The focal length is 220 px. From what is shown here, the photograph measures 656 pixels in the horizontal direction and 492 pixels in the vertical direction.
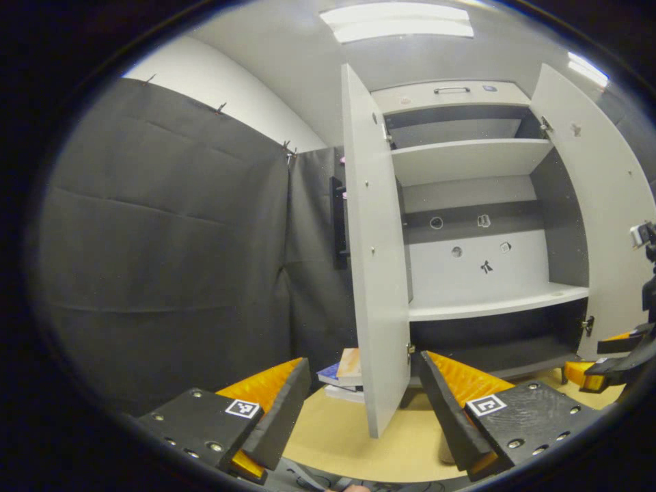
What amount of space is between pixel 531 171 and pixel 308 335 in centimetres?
128.8

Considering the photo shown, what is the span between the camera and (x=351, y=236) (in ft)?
0.808

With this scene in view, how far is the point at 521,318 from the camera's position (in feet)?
1.466

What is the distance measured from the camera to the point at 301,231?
1173 mm

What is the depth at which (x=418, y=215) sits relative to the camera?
686mm

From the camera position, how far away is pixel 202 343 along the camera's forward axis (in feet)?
2.230

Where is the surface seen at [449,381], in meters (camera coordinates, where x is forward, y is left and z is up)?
(0.092, -0.070, -0.094)

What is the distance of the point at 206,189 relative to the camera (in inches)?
32.40

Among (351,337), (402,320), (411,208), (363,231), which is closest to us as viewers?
(363,231)

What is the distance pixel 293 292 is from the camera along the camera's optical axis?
44.48 inches

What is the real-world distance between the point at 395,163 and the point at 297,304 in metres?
0.898

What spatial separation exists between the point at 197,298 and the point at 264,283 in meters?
0.356

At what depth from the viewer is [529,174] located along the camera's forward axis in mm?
461

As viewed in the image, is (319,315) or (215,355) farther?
(319,315)

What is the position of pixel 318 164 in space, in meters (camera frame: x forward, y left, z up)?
(1.233, 0.068, 0.556)

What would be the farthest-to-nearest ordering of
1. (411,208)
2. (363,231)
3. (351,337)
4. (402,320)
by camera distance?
(351,337) > (411,208) > (402,320) > (363,231)

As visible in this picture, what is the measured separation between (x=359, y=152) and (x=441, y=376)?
0.308 metres

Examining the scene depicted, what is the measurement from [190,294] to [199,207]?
39.3 cm

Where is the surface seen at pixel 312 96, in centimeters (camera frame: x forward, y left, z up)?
(202.6, 26.5, 201.8)

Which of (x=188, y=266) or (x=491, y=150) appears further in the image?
(x=188, y=266)

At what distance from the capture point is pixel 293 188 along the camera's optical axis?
1.248 m

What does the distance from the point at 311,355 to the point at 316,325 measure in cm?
20.7
